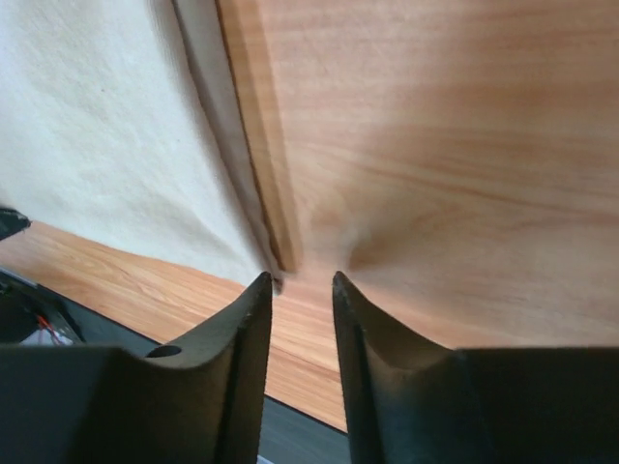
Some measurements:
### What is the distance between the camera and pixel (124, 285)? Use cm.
29.2 cm.

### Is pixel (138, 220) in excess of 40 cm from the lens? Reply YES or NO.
NO.

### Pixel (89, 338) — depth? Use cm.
44.9 cm.

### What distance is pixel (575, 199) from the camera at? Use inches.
3.7 in.

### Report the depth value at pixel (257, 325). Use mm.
104 mm.

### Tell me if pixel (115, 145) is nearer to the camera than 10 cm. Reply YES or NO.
NO.

